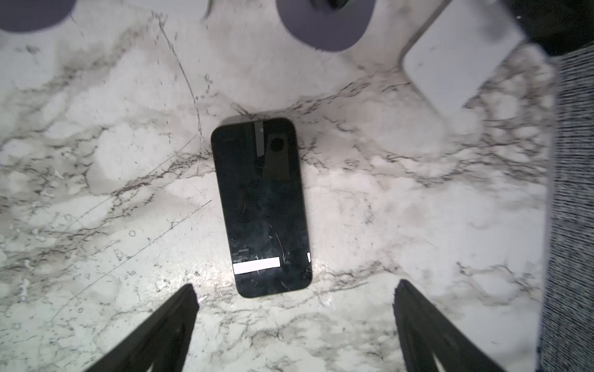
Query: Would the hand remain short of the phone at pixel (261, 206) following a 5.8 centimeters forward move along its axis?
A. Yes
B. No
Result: A. Yes
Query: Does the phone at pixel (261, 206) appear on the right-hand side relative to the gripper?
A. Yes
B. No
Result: B. No
